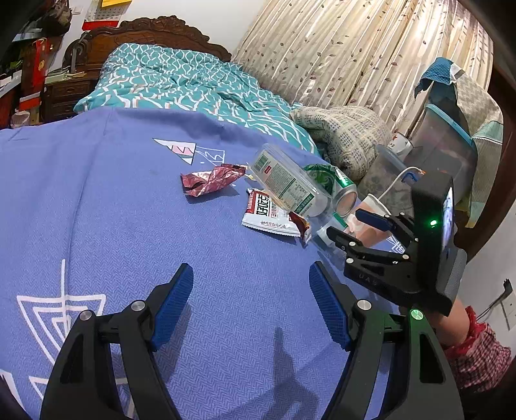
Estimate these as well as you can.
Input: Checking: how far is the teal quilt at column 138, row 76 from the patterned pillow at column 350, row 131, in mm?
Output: The distance is about 957 millimeters.
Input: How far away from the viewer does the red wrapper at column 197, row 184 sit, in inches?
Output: Roughly 9.4 inches.
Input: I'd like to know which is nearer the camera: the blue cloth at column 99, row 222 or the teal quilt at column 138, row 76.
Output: That's the blue cloth.
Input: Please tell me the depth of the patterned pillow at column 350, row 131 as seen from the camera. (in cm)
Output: Estimated at 67.9 centimeters.
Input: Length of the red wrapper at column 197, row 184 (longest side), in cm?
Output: It's about 8.5 centimeters long.
